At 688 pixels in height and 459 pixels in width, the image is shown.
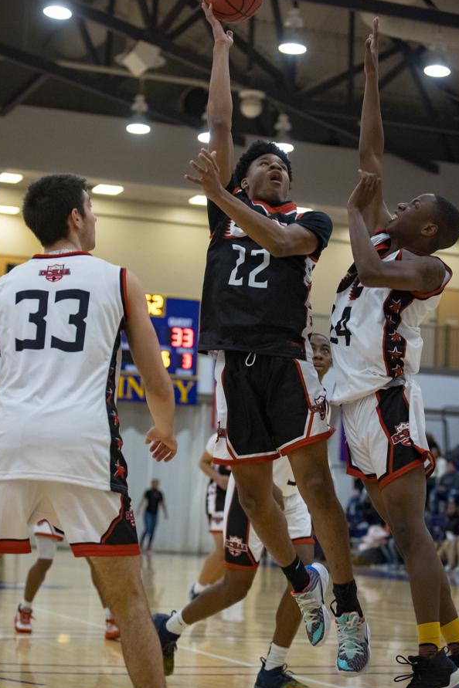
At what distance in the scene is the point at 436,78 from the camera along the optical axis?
22461 millimetres

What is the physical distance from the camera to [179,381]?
948 inches

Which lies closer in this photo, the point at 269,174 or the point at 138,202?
the point at 269,174

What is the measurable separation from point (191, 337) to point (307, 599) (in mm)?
18344

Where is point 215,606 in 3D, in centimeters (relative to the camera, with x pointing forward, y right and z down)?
(591, -8, 150)

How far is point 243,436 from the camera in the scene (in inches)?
187

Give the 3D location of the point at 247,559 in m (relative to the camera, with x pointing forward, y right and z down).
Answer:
(6.06, 0.11, 1.26)

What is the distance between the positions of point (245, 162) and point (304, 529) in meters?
2.47

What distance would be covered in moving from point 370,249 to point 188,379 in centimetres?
1973

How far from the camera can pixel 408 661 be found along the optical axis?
4.36 meters

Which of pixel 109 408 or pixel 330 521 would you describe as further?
pixel 330 521

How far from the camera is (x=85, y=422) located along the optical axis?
3.54 meters

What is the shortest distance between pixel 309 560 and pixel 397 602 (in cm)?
630

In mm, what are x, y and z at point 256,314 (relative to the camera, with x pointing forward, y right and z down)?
(4721, 122, -134)

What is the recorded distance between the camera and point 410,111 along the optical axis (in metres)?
26.0

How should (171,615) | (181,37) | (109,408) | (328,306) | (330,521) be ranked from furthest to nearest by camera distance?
1. (328,306)
2. (181,37)
3. (171,615)
4. (330,521)
5. (109,408)

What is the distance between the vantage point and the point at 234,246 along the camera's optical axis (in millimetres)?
4884

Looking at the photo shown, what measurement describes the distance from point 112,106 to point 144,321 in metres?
21.9

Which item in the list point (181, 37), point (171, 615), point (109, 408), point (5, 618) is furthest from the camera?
point (181, 37)

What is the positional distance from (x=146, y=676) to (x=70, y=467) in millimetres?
738

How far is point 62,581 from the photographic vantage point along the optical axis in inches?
564

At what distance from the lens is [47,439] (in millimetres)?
3495
